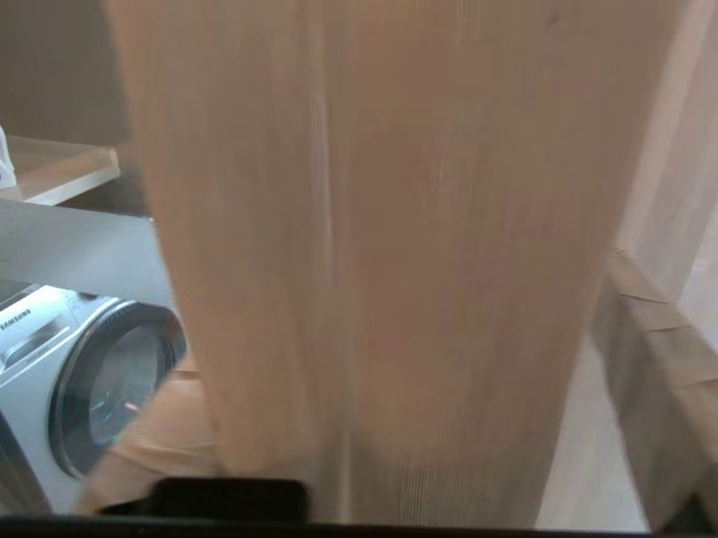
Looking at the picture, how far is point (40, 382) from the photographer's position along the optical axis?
3.633ft

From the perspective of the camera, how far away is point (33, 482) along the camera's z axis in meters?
1.15

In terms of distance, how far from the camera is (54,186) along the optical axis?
133.0 cm

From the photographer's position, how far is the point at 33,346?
42.95 inches

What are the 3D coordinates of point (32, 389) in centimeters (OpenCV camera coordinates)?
(-69.8, 26.1, 109.6)

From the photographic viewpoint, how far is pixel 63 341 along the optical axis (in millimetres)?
1150

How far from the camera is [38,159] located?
1.38 m

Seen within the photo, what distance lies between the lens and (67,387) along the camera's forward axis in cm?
116.2

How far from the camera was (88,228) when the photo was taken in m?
0.36

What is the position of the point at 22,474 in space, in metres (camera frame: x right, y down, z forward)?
(-0.745, 0.460, 1.136)

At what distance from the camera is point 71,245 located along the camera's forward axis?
36.6cm
